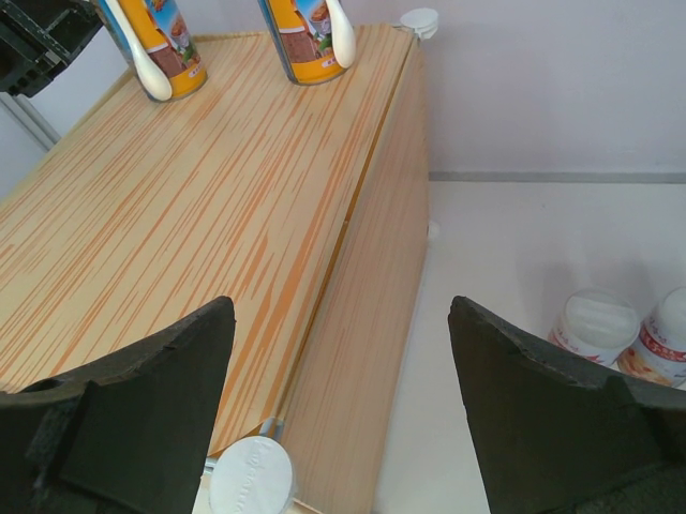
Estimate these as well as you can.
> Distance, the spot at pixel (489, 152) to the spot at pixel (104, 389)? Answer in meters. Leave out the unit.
0.688
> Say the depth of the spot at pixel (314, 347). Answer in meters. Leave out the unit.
0.220
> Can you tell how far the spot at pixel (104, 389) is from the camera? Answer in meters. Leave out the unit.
0.071
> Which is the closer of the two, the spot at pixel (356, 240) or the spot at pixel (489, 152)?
spot at pixel (356, 240)
